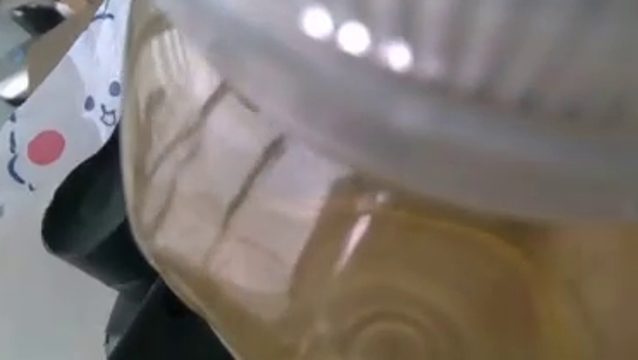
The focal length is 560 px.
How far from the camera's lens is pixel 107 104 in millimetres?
216

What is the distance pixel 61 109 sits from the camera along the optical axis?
0.214 m

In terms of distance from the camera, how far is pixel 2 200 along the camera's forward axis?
21.6cm

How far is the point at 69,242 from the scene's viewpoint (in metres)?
0.152

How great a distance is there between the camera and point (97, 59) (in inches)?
8.24

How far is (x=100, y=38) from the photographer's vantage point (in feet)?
0.678
